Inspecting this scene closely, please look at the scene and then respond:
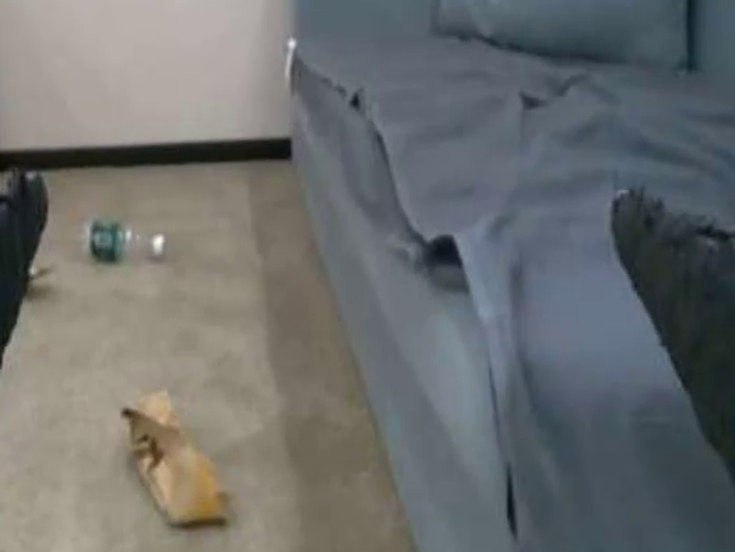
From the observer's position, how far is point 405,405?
0.72 m

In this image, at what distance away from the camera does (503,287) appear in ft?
1.69

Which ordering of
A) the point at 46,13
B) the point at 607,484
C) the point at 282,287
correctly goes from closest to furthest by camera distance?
the point at 607,484 < the point at 282,287 < the point at 46,13

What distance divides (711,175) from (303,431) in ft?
1.86

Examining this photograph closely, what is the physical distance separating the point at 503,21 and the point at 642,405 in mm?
1110

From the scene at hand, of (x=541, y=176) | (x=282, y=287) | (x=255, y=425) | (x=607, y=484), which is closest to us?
(x=607, y=484)

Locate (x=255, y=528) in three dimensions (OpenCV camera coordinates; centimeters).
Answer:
(-13.8, 22.9, 82.9)

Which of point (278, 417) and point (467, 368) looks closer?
point (467, 368)

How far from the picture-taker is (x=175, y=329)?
3.849 ft

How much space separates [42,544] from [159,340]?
1.333 ft

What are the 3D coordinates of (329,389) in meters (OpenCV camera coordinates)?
(-0.064, 0.131, 1.072)

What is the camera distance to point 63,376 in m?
1.03

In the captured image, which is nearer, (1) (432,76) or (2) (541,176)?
(2) (541,176)

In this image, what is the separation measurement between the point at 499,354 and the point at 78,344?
33.64 inches

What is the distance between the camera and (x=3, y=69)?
1688mm

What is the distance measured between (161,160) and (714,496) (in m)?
1.63

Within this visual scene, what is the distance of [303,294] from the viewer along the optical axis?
1.31 meters

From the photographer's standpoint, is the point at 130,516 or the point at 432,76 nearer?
the point at 130,516

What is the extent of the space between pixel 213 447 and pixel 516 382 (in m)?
0.58

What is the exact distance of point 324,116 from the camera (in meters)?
1.12

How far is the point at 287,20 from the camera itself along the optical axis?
183.9 cm

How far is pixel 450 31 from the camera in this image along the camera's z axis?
1.68 meters

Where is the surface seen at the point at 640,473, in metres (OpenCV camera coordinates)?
(0.176, 0.096, 0.485)
